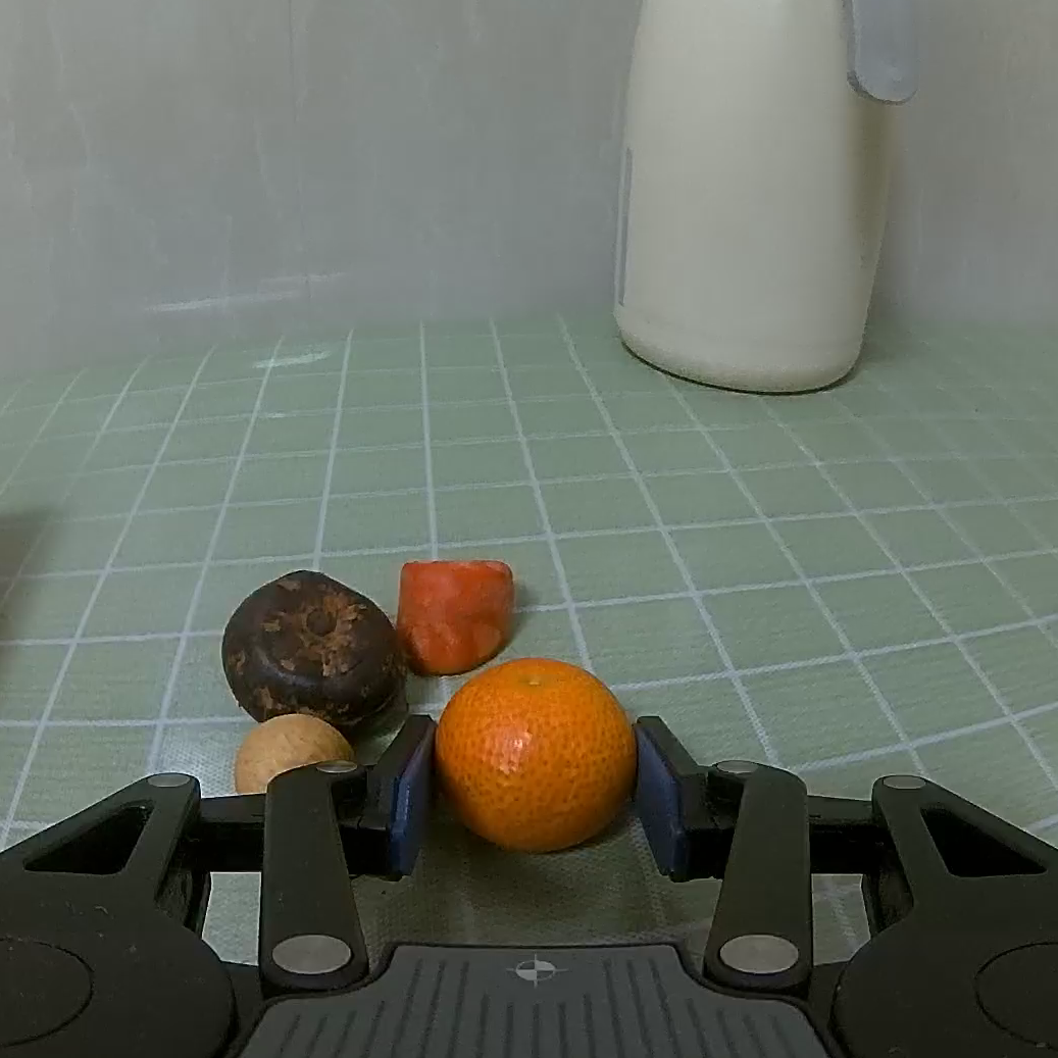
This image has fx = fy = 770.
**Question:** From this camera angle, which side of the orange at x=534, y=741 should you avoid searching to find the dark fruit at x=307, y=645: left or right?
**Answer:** Right

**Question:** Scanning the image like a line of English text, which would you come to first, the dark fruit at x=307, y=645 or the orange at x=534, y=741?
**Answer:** The dark fruit

